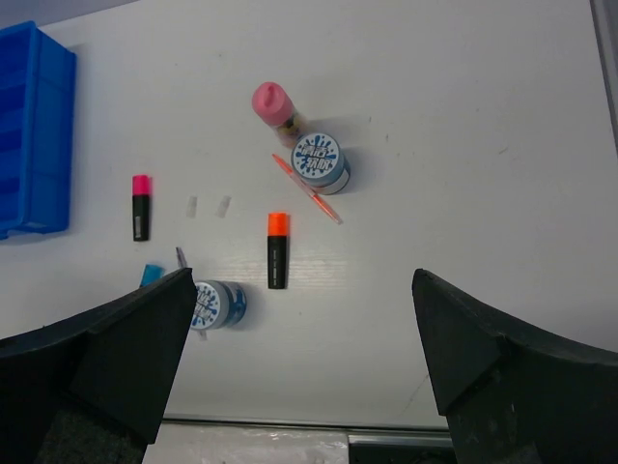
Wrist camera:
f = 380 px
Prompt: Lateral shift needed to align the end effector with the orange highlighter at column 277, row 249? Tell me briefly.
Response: Probably 5.0 cm to the left.

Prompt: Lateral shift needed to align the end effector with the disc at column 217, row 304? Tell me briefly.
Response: Probably 11.9 cm to the left.

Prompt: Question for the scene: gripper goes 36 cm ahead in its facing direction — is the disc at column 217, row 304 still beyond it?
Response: no

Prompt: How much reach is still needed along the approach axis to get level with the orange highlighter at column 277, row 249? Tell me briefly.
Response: About 23.2 cm.

